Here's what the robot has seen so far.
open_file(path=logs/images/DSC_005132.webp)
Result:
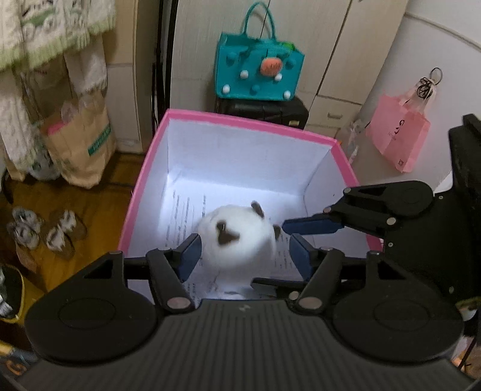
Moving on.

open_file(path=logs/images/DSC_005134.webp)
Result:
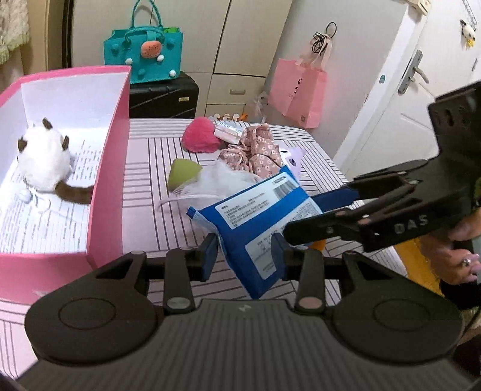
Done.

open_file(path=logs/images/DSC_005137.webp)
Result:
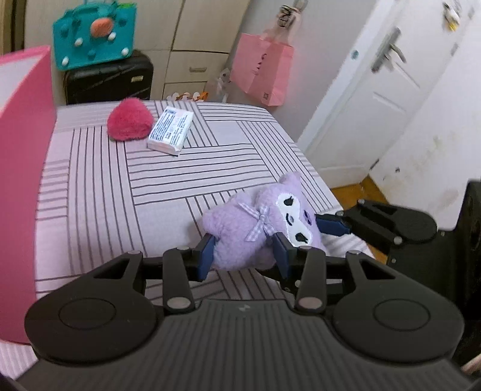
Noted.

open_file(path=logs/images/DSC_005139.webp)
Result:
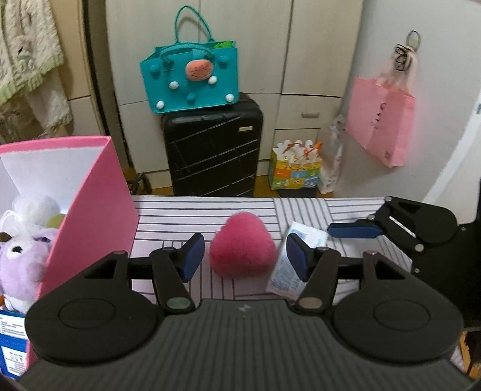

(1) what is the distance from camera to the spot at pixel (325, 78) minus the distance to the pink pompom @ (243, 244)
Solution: 71.3 centimeters
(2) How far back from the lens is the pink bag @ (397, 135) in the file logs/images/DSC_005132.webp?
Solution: 81.6 centimeters
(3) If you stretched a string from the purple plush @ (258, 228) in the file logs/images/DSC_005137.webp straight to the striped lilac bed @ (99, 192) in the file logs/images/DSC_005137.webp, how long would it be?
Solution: 16.1 centimeters
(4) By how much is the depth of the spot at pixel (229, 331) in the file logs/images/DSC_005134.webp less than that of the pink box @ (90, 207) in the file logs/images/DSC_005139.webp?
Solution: 8.3 centimeters
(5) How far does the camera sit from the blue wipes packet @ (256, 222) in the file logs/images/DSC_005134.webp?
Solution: 17.2 centimeters
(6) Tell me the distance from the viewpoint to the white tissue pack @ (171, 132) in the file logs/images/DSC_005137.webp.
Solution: 25.6 centimeters
